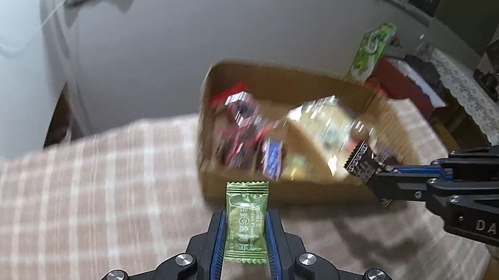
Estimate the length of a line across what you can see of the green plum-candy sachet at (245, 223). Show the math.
Actual size ≈ 4.6 cm
Edges: (245, 263), (247, 182)
Size in the image = sqrt((247 - 245)^2 + (263 - 182)^2) = 81 px
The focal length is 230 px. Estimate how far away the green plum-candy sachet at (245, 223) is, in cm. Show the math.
Distance from the camera = focal length * actual size / size in the image = 230 * 4.6 / 81 = 13.1 cm
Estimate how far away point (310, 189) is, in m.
0.200
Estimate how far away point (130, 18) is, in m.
0.461
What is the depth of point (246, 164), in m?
0.219
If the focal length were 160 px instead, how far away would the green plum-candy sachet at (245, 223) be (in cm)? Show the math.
Distance from the camera = focal length * actual size / size in the image = 160 * 4.6 / 81 = 9.1 cm
